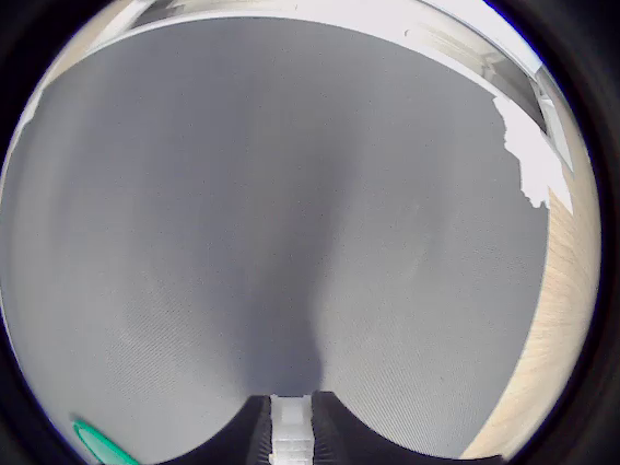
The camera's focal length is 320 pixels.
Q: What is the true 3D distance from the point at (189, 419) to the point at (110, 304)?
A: 49 mm
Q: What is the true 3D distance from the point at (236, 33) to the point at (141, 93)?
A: 41 mm
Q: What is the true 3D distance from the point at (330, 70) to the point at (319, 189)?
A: 41 mm
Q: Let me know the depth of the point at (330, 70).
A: 85 mm
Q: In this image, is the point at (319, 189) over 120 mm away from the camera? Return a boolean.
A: false
